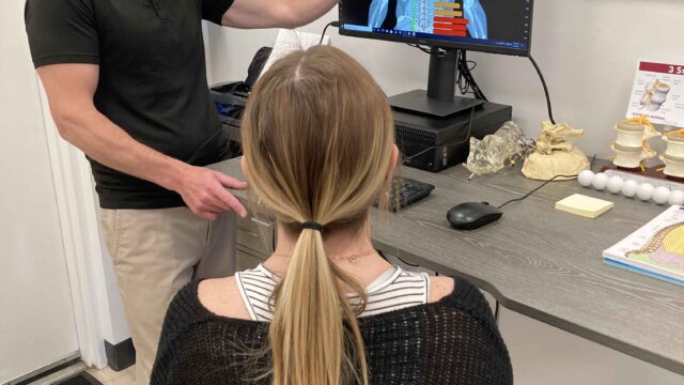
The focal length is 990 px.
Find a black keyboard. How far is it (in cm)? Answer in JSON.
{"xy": [408, 193], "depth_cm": 189.2}
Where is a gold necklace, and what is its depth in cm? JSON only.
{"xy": [338, 258], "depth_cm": 142.3}
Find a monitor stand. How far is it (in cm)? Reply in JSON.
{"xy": [437, 89], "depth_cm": 222.8}
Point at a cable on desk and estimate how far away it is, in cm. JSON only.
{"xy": [534, 189], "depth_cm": 195.1}
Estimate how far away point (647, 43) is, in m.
2.039
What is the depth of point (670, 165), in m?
1.905
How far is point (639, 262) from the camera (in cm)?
161.8
